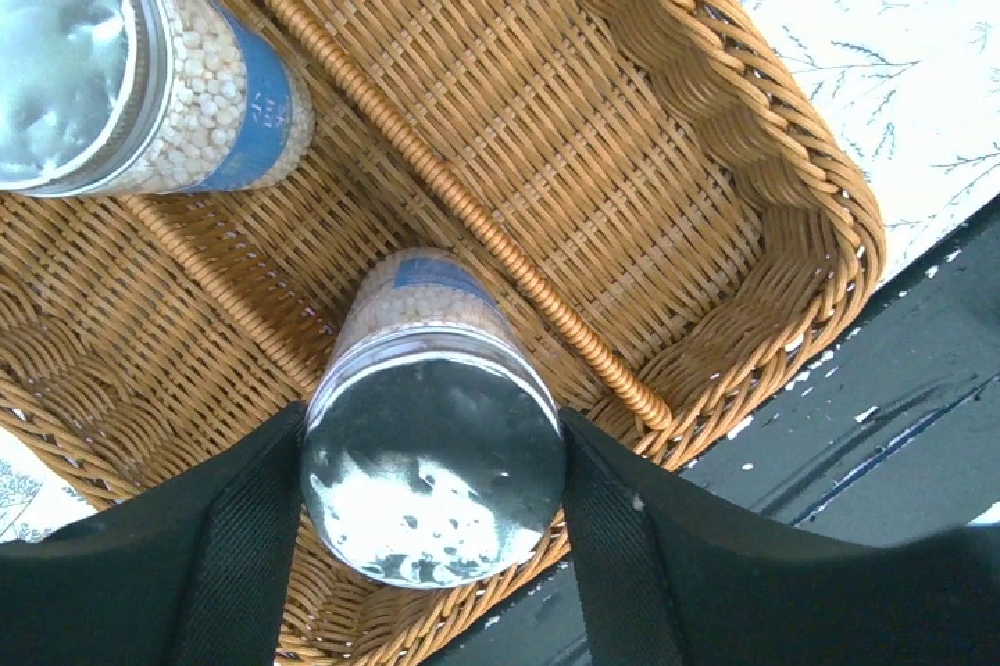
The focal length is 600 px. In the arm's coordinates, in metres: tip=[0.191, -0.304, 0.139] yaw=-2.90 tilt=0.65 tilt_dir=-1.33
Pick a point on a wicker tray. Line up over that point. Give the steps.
Wicker tray: at (589, 144)
Where the gripper would land: (434, 414)
Error right in the picture ≈ 0.064 m
Error up in the picture ≈ 0.075 m
Picture right, in the arm's axes = (cos(yaw), sin(yaw)) = (cos(-2.90), sin(-2.90)) = (-0.971, -0.239)
Picture up, in the arm's axes = (-sin(yaw), cos(yaw)) = (0.239, -0.971)
Move = error right × picture right + error up × picture up = 0.064 × (-0.971, -0.239) + 0.075 × (0.239, -0.971) = (-0.044, -0.088) m
Target = tip + move = (0.191, -0.304) + (-0.044, -0.088) = (0.147, -0.392) m
Distance to move = √((-0.044)² + (-0.088)²) = 0.098 m
Already lined up (within 0.02 m)? 0.098 ≥ 0.02, so no
